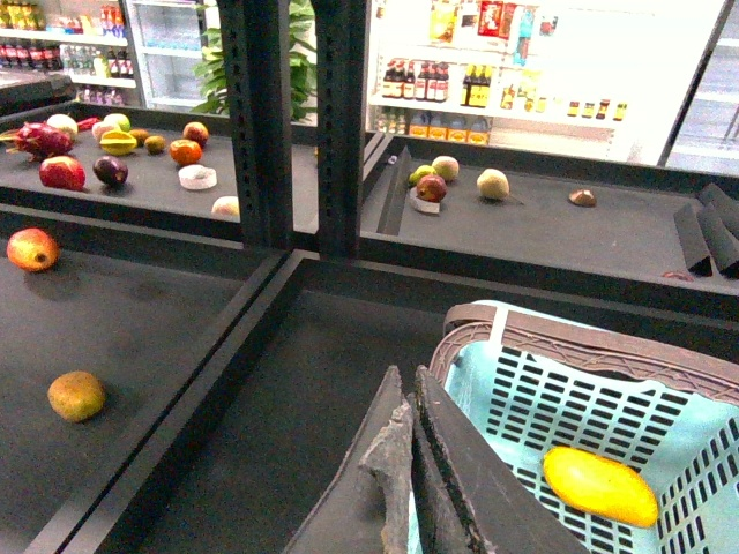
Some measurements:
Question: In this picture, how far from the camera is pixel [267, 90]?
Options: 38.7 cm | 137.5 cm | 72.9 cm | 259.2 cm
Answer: 72.9 cm

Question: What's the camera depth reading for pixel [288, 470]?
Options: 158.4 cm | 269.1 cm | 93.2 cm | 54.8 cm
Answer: 54.8 cm

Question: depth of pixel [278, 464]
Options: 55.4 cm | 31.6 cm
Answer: 55.4 cm

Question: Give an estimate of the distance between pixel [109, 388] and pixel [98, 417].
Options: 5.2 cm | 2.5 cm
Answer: 5.2 cm

